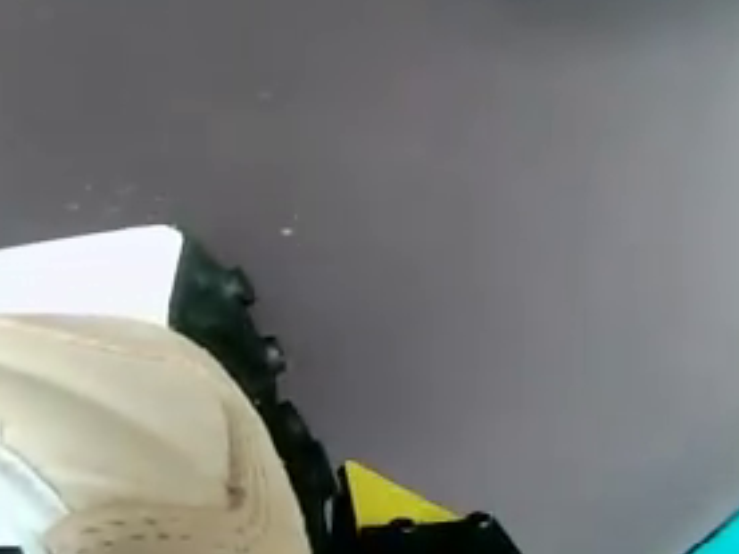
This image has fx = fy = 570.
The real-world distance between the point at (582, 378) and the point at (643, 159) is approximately 4.1 inches.
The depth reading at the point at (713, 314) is 10.9 inches.
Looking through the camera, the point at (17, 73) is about 5.6 inches away.
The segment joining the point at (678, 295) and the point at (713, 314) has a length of 1.6 inches.
